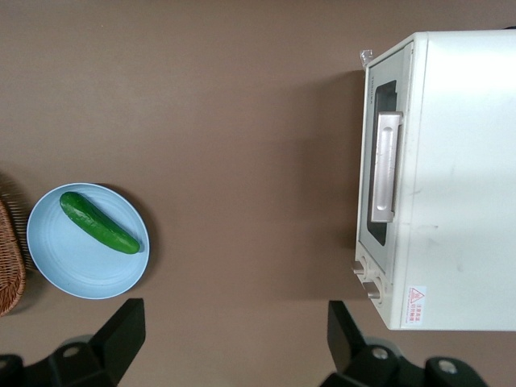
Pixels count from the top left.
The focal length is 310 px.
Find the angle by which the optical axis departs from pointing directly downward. about 12°
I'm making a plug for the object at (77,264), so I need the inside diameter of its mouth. about 21.2 cm
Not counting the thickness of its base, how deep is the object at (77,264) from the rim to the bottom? about 1.6 cm
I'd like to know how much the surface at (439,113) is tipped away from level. about 4°
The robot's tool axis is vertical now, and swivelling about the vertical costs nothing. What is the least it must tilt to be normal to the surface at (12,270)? about 8°
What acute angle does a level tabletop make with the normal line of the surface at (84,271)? about 86°
